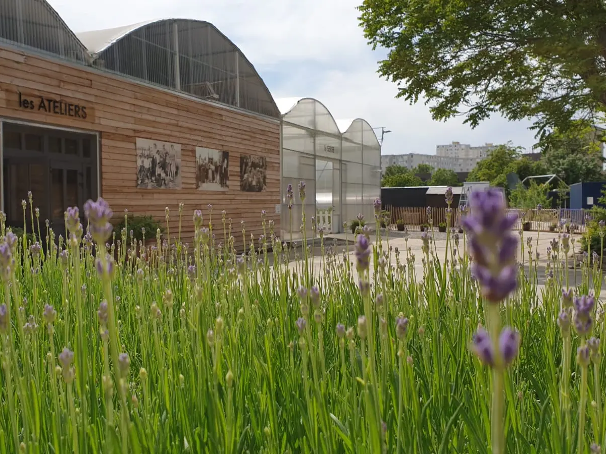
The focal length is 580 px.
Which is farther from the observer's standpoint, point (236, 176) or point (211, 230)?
point (236, 176)

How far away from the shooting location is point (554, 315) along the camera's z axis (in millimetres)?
2518

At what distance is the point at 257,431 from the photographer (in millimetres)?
1350

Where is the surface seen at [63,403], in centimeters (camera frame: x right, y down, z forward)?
(-60, 44, 141)

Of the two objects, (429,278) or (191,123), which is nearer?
(429,278)

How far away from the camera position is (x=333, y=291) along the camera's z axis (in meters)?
2.84

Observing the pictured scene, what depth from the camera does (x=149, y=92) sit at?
11.5 m

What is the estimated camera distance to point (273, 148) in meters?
16.6

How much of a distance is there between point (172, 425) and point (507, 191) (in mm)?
43707

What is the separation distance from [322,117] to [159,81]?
301 inches

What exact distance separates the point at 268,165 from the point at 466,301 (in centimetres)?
1410

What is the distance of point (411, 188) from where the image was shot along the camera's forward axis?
37974mm

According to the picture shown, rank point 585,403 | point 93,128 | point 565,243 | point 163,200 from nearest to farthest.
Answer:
1. point 585,403
2. point 565,243
3. point 93,128
4. point 163,200

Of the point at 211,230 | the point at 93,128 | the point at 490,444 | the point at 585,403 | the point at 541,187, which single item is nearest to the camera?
the point at 585,403

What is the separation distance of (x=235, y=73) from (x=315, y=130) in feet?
14.5

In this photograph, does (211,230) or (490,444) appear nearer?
(490,444)

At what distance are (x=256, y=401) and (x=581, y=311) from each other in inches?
36.5

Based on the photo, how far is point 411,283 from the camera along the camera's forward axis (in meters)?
2.87

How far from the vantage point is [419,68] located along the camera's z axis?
38.9ft

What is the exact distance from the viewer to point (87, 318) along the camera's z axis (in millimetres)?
2336

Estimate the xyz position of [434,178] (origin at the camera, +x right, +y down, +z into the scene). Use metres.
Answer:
(13.90, -5.18, 62.29)

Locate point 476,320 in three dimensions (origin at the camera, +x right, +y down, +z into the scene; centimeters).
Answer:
(68, 37, 230)

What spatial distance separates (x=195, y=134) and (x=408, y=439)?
485 inches
